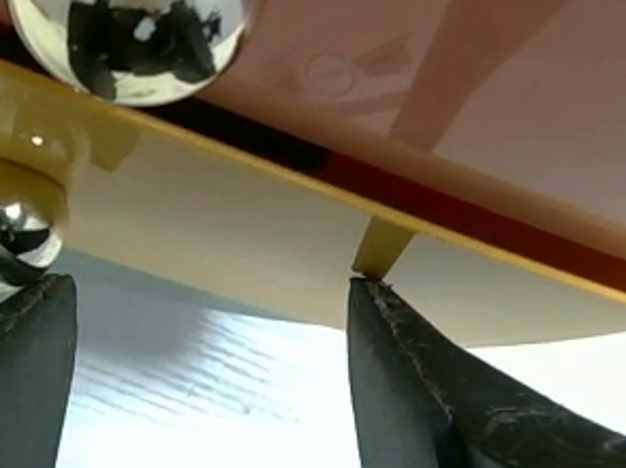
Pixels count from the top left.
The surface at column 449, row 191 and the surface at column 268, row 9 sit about 0.046 m from each other.
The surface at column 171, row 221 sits 0.163 m from the camera.
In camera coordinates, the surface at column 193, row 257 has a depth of 0.187 m.
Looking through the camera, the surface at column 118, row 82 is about 0.082 m away.
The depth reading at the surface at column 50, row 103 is 0.116 m.
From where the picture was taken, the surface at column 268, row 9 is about 0.098 m away.
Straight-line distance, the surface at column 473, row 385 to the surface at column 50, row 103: 0.068 m.
